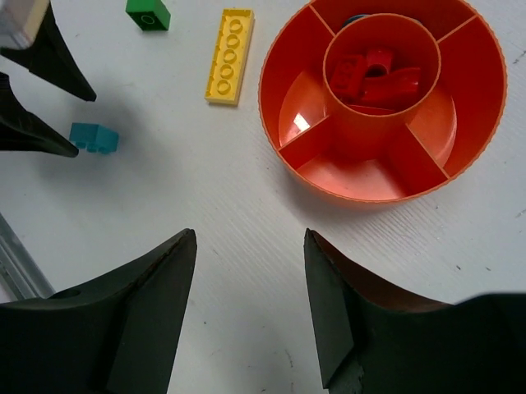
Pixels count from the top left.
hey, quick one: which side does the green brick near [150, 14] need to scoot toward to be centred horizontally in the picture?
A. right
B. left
A
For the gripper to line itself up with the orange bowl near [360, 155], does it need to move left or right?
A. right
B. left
A
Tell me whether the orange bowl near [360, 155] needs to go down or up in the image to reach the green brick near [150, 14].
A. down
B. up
B
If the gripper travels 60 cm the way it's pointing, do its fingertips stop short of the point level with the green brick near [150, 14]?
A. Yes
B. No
B
